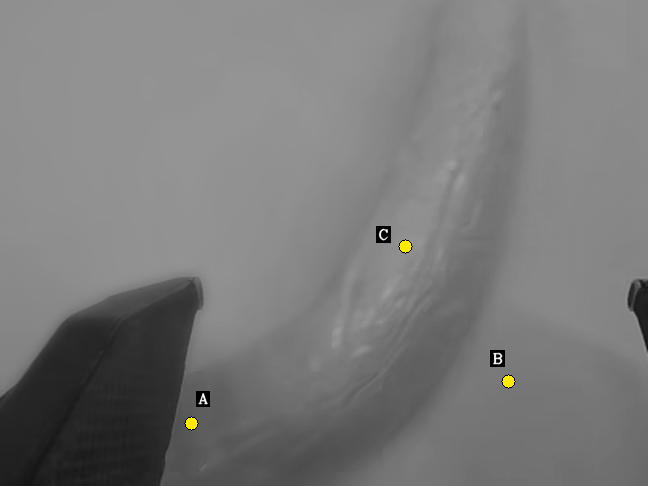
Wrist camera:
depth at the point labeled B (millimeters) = 118
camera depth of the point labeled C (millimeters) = 111
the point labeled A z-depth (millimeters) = 102
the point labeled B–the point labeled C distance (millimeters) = 34
